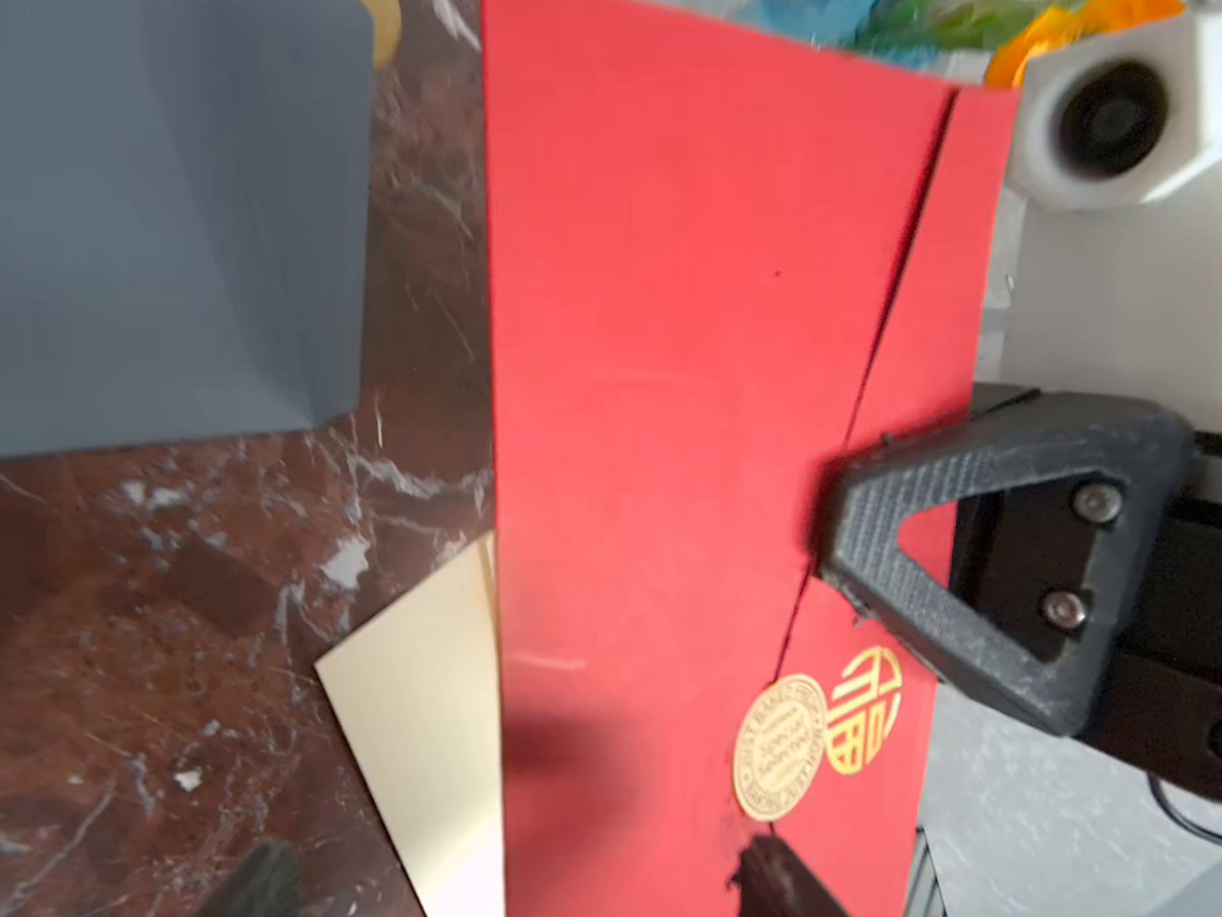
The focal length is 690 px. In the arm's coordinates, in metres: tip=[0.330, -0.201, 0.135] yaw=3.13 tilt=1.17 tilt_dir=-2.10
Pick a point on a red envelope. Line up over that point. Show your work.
Red envelope: pixel (745, 192)
Spot straight below the gripper: (493, 872)
Error right in the image: about -0.006 m (measured parallel to the ground, though from here the point appears right of the landing spot)
Error up in the image: about 0.081 m
Image right, in the arm's axes = (cos(yaw), sin(yaw)) = (cos(3.13), sin(3.13)) = (-1.000, 0.012)
Image up, in the arm's axes = (-sin(yaw), cos(yaw)) = (-0.012, -1.000)
Move = error right * image right + error up * image up = -0.006 * (-1.000, 0.012) + 0.081 * (-0.012, -1.000) = (0.005, -0.081) m
New position = tip + move = (0.330, -0.201) + (0.005, -0.081) = (0.335, -0.282) m
Distance to move = sqrt(0.005^2 + (-0.081)^2) = 0.081 m
Lined up already (within 0.02 m)? 0.081 >= 0.02, so no
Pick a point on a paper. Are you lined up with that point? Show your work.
Paper: pixel (410, 676)
Spot straight below the gripper: (493, 872)
Error right in the image: about 0.082 m (measured parallel to the ground, though from here the point appears left of the landing spot)
Error up in the image: about 0.054 m
Image right, in the arm's axes = (cos(yaw), sin(yaw)) = (cos(3.13), sin(3.13)) = (-1.000, 0.012)
Image up, in the arm's axes = (-sin(yaw), cos(yaw)) = (-0.012, -1.000)
Move = error right * image right + error up * image up = 0.082 * (-1.000, 0.012) + 0.054 * (-0.012, -1.000) = (-0.083, -0.053) m
New position = tip + move = (0.330, -0.201) + (-0.083, -0.053) = (0.247, -0.254) m
Distance to move = sqrt((-0.083)^2 + (-0.053)^2) = 0.098 m
Lined up (within 0.02 m)? 0.098 >= 0.02, so no
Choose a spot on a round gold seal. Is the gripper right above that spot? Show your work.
Round gold seal: pixel (779, 744)
Spot straight below the gripper: (493, 872)
Error right in the image: about 0.050 m
Error up in the image: about 0.019 m
Image right, in the arm's axes = (cos(yaw), sin(yaw)) = (cos(3.13), sin(3.13)) = (-1.000, 0.012)
Image up, in the arm's axes = (-sin(yaw), cos(yaw)) = (-0.012, -1.000)
Move = error right * image right + error up * image up = 0.050 * (-1.000, 0.012) + 0.019 * (-0.012, -1.000) = (-0.050, -0.018) m
New position = tip + move = (0.330, -0.201) + (-0.050, -0.018) = (0.280, -0.219) m
Distance to move = sqrt((-0.050)^2 + (-0.018)^2) = 0.053 m
Lined up (within 0.02 m)? 0.053 >= 0.02, so no
